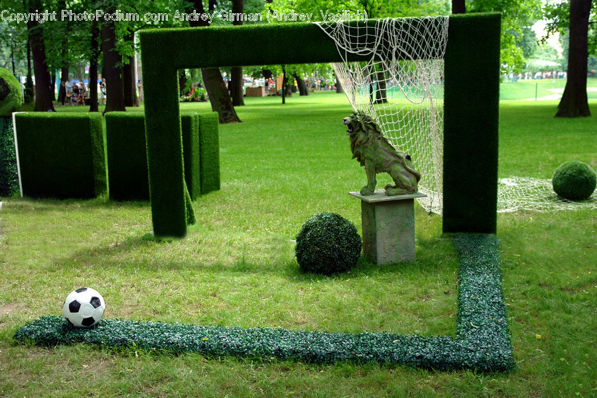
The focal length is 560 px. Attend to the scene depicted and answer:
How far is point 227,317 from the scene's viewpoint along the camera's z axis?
16.4 feet

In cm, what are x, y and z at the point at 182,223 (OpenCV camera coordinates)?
(-159, 33, 763)

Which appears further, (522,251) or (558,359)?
(522,251)

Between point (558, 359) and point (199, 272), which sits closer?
point (558, 359)

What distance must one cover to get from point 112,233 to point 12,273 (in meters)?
1.84

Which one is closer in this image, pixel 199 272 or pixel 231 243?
pixel 199 272

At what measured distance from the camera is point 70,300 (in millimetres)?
4574

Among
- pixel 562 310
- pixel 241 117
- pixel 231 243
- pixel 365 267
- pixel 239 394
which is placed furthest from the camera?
pixel 241 117

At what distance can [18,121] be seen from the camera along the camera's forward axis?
10.3 meters

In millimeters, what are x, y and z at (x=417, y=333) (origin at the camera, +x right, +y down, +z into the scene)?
(980, 1105, 4586)

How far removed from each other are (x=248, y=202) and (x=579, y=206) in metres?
5.45

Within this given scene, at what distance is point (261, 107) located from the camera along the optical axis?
36.4 metres

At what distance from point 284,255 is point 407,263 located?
1.50 meters

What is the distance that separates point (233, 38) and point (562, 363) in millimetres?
5100

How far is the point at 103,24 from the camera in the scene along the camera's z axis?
2134 cm

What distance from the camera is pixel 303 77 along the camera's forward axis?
5356 cm

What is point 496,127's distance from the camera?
274 inches

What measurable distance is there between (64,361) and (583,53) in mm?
23357

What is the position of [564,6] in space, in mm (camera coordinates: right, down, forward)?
(12662, -9161, 26500)

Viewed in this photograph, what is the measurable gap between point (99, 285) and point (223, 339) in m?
2.14

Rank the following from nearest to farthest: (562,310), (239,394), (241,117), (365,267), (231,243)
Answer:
(239,394), (562,310), (365,267), (231,243), (241,117)

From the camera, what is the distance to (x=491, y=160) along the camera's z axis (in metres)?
7.02

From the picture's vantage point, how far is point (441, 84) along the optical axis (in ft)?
23.7
